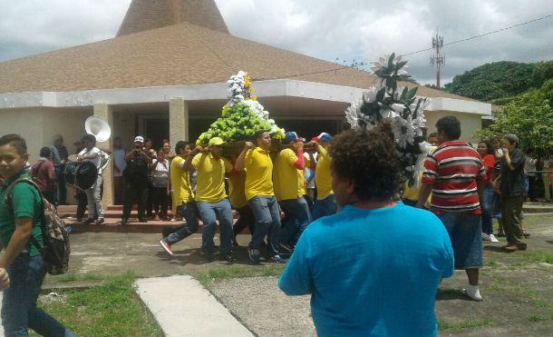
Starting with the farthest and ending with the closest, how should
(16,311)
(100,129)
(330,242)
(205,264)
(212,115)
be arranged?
(212,115)
(100,129)
(205,264)
(16,311)
(330,242)

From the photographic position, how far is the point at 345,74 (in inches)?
671

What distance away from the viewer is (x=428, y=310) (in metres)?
1.96

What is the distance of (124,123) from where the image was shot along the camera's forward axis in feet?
45.2

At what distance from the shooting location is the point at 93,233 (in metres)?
9.66

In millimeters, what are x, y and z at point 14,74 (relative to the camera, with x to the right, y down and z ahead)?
(-8121, -2889, 15383)

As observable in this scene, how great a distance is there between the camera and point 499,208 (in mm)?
9016

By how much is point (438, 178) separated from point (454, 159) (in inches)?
9.4

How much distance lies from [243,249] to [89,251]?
2.47 m

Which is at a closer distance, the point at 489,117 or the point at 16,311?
the point at 16,311

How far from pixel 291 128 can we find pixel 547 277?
9.87 meters

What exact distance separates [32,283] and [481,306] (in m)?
3.95

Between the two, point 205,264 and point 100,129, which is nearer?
point 205,264

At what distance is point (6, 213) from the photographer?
311 centimetres

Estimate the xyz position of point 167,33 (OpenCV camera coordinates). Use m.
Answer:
(-3.98, -4.92, 18.12)

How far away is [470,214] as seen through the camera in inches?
191

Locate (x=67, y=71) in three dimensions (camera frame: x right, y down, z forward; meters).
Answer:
(-6.39, -2.97, 15.20)

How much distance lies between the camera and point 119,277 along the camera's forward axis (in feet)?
19.5

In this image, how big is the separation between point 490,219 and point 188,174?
16.6 ft

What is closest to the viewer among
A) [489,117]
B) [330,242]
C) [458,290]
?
[330,242]

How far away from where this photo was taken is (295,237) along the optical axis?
752 cm

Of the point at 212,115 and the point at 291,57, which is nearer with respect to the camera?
the point at 212,115

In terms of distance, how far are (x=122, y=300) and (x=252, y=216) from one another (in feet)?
9.20
